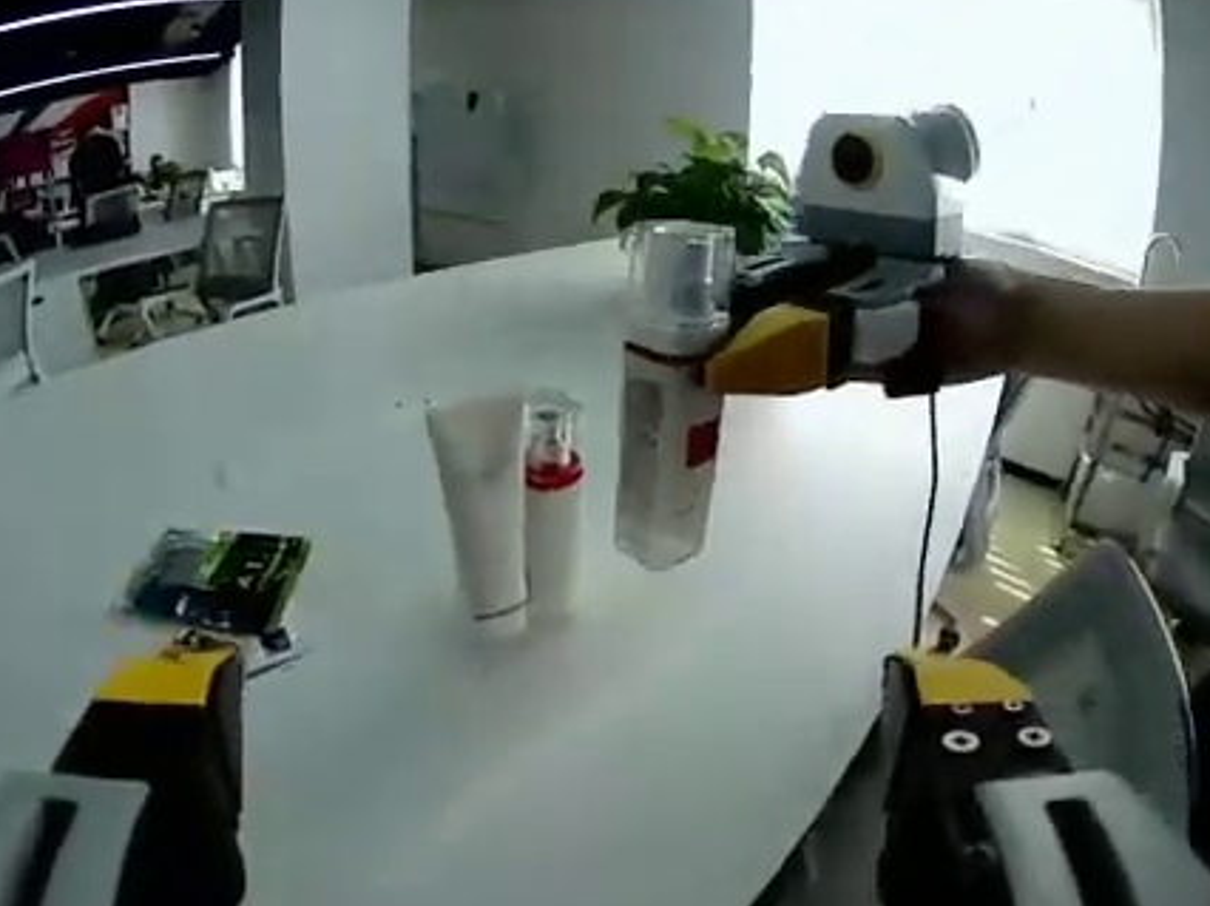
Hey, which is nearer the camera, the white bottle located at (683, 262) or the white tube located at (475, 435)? The white bottle, it seems.
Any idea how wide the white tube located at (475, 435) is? It measures about 1.8 in.
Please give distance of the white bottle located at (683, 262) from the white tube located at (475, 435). I get 7.1 in.
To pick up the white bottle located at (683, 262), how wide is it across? I'd put it at 1.3 in.
